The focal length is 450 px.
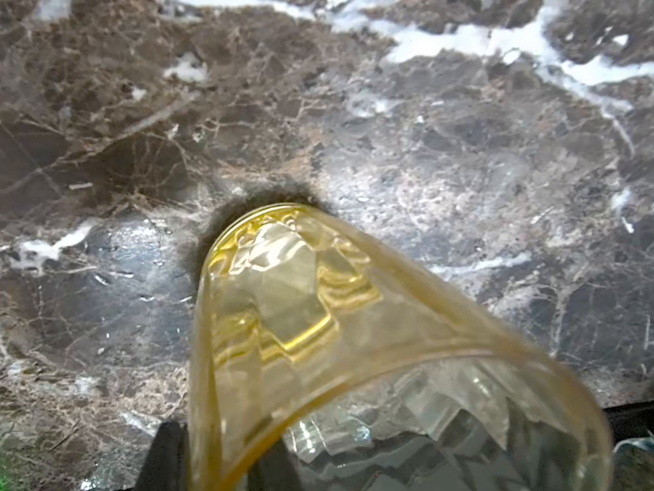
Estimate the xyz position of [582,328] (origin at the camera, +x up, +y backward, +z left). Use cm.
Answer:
(-3.2, -23.7, -10.8)

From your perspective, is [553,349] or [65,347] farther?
[553,349]

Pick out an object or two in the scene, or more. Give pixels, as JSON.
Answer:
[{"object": "yellow tumbler", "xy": [378, 347]}]

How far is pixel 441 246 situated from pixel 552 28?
7.9 centimetres

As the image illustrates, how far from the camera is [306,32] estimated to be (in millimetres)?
138

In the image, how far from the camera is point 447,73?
0.161 meters

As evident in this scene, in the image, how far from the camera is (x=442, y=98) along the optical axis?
0.540 feet

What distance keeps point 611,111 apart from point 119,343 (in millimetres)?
200

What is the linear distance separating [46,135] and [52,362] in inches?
3.16

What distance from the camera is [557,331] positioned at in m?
0.233

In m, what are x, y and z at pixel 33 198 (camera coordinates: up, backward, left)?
(0.013, -0.125, 0.094)

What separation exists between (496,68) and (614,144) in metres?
0.062

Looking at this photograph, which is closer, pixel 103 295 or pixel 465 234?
pixel 103 295

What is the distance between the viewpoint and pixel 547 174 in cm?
19.5

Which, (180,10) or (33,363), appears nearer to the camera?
(180,10)

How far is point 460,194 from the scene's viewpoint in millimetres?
184

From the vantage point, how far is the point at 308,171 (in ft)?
0.517

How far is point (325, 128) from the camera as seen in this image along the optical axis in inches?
6.04
